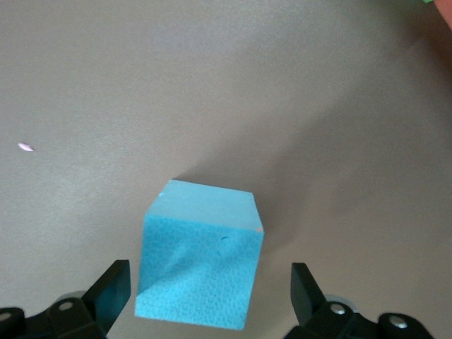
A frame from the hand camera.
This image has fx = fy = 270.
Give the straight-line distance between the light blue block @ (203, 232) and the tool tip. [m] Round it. About 0.05m.
